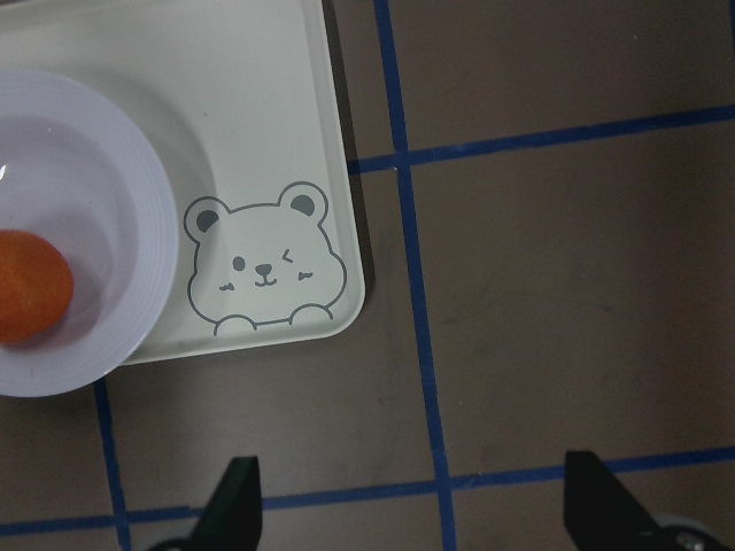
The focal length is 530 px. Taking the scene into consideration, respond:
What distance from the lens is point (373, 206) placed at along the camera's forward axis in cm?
37.7

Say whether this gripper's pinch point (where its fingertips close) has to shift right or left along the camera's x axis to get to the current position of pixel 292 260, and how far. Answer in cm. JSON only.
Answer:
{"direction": "left", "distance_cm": 6.7}

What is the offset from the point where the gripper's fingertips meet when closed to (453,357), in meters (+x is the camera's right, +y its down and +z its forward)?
(0.047, 0.001, 0.220)

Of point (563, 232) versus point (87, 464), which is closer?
point (563, 232)

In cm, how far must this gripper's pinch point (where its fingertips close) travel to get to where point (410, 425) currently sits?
23.2

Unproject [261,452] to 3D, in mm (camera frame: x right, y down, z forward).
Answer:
(-80, 130, 393)

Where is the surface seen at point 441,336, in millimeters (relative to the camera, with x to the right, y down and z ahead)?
(51, 44, 380)

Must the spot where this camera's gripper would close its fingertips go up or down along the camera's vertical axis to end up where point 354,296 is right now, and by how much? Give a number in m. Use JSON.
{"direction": "up", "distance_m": 0.043}

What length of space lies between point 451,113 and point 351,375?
0.198 metres

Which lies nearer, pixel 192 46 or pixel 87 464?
pixel 192 46

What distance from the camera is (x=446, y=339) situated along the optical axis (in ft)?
1.246

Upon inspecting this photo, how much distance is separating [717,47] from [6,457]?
1.934ft

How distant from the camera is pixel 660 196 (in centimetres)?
36.5

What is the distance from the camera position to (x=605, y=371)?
0.374m

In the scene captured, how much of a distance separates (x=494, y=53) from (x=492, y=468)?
0.292 m

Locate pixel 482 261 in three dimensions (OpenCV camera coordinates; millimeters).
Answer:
(79, -10, 375)

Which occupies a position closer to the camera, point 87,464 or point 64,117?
point 64,117

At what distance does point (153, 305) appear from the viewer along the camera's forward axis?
14.73 inches

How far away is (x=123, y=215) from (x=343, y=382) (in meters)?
0.199

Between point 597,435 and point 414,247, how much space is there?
18.6 centimetres

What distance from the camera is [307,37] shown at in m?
0.369

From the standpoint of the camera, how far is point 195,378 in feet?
1.289

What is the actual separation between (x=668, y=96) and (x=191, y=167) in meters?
0.334

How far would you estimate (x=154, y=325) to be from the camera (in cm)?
39.2

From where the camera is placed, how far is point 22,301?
0.340 metres
